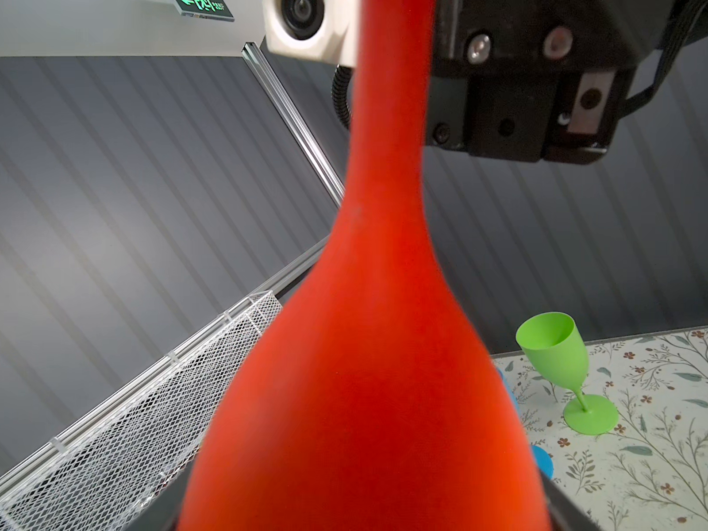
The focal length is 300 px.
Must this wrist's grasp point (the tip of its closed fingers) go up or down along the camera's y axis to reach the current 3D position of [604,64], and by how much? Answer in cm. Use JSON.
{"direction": "up", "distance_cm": 10.1}

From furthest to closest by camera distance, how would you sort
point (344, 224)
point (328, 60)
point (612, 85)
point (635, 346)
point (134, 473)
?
point (635, 346)
point (134, 473)
point (328, 60)
point (612, 85)
point (344, 224)

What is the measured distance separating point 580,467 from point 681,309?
0.355 metres

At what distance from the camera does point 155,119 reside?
22.28 inches

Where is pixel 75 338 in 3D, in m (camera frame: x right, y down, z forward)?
(-0.375, 0.092, 0.407)

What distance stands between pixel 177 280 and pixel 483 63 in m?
0.545

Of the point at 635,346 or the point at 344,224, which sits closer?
the point at 344,224

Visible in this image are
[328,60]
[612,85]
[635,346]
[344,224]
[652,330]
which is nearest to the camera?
[344,224]

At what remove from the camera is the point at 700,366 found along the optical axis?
43.8 centimetres

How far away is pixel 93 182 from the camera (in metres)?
0.471

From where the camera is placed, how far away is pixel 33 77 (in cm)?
46.2

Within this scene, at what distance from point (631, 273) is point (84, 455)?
34.61 inches

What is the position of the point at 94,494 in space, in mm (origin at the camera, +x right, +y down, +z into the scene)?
(-267, 219, 309)

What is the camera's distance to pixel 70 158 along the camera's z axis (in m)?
0.461

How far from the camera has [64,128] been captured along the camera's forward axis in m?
0.467

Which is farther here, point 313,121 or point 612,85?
point 313,121

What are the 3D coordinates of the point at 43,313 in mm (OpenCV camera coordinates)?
(-404, 58, 393)

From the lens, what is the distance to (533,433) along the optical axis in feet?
1.685

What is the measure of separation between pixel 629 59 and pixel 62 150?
2.130 feet

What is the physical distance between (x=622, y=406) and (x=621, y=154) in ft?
1.246

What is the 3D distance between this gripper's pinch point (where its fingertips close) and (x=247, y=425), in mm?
51

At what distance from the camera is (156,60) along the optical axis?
23.82 inches

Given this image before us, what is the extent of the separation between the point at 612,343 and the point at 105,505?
2.597ft

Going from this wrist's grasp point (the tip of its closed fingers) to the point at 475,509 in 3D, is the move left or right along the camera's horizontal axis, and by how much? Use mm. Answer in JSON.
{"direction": "right", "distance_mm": 20}

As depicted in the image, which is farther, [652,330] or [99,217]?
[652,330]

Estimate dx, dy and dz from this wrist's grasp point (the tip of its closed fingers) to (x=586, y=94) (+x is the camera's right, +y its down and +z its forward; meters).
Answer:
(0.078, -0.105, 0.005)

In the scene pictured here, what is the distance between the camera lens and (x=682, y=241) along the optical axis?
493 mm
